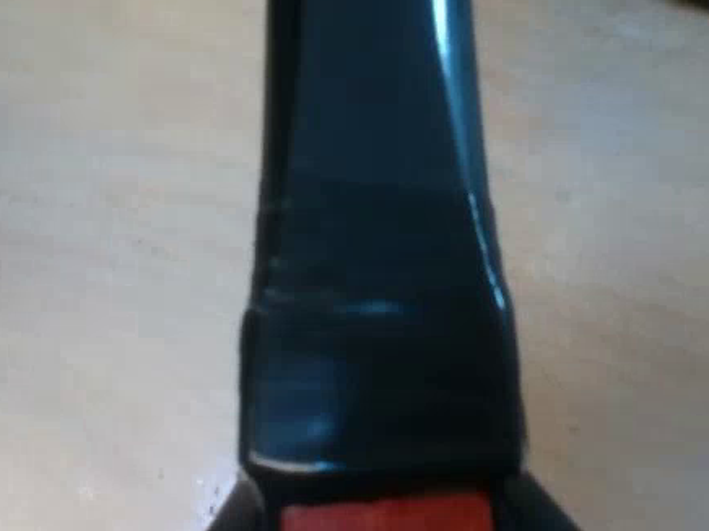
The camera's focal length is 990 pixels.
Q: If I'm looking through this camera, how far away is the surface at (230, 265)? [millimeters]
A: 278 millimeters
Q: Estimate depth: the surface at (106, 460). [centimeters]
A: 26.5 centimeters
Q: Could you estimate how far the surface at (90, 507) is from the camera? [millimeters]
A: 262 millimeters
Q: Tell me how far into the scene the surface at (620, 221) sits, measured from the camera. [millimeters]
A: 279 millimeters
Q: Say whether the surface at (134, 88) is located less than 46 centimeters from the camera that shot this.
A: yes
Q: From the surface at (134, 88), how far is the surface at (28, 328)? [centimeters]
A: 7.5 centimeters
